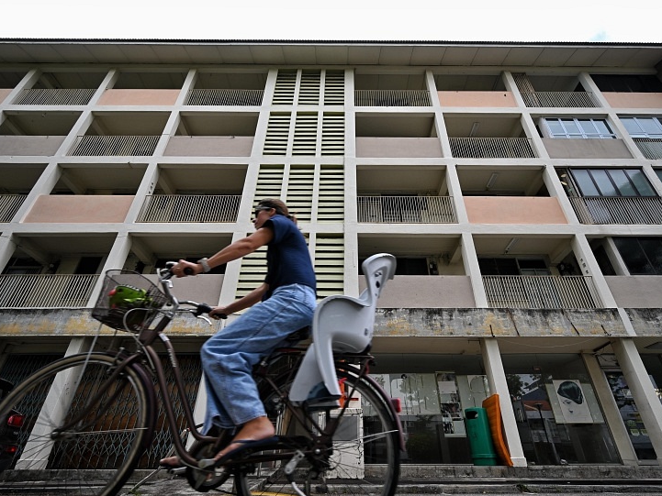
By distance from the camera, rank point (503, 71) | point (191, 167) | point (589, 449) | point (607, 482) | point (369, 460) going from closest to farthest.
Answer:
point (369, 460), point (607, 482), point (589, 449), point (191, 167), point (503, 71)

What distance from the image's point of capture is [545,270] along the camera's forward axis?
1247cm

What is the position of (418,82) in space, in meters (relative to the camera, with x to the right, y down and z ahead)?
(4.00, -7.52, 16.50)

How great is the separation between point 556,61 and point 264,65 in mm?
12667

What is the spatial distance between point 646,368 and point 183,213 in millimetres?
15064

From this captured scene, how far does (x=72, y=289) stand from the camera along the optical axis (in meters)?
10.9

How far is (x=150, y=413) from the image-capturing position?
203 cm

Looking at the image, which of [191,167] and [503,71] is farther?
[503,71]

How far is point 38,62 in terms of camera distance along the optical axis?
16.3 meters

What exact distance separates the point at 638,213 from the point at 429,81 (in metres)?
9.26

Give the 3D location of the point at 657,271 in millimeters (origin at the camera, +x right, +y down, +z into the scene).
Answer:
(9743, 708, 10437)

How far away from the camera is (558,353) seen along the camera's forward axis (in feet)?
34.4

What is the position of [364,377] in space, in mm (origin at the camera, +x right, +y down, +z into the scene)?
(189, 726, 2044)

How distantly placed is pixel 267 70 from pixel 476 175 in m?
9.98

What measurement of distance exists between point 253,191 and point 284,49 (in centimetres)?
727

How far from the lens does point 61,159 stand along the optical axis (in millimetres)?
13040

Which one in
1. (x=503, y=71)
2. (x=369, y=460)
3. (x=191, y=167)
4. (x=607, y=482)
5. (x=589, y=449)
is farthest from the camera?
(x=503, y=71)

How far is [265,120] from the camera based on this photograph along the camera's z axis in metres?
14.1

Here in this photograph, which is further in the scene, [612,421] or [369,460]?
[612,421]

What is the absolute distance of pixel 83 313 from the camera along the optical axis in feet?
32.3

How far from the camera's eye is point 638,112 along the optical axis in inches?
546

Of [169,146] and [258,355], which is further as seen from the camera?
[169,146]

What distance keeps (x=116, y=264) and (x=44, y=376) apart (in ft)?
31.9
